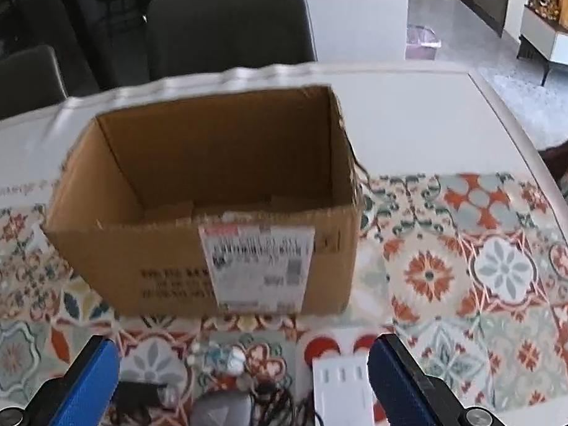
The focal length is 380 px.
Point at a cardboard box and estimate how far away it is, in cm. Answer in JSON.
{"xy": [242, 180], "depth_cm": 40.8}
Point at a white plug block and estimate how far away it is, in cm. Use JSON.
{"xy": [342, 390], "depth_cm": 29.1}
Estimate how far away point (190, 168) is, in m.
0.399
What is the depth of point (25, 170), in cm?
59.5
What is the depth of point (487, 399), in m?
0.270
